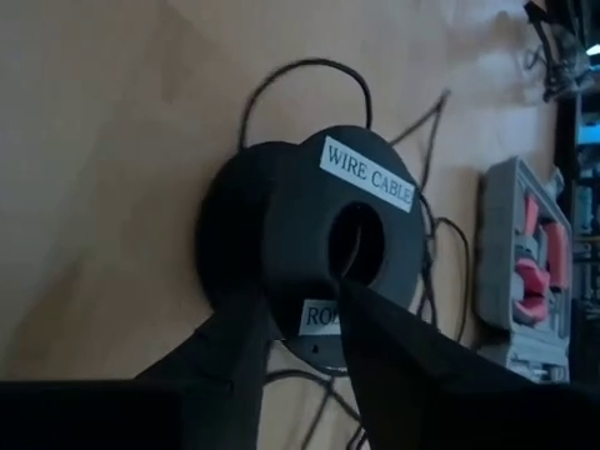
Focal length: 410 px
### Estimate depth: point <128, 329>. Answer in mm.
Approximately 102 mm.

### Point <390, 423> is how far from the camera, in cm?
The camera is 7.4 cm from point <390, 423>.

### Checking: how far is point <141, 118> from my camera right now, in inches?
Looks like 4.2 in.

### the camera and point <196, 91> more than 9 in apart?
no

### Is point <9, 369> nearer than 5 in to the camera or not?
yes

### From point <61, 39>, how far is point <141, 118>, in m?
About 0.026 m.

